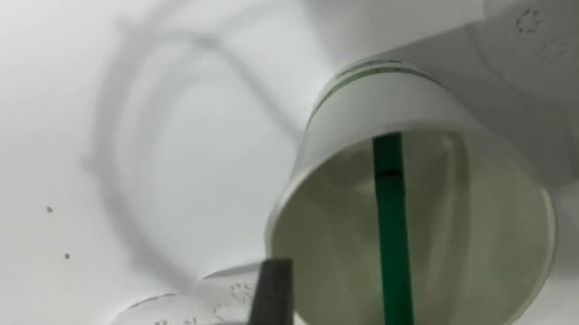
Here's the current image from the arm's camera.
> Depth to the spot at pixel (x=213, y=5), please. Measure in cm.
27.2
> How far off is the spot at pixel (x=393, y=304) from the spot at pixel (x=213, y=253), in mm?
115
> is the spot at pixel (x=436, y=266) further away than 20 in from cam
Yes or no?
no
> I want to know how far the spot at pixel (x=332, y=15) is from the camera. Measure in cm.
27.4
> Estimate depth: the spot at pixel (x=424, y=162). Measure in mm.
298
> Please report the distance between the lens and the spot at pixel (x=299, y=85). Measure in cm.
28.5
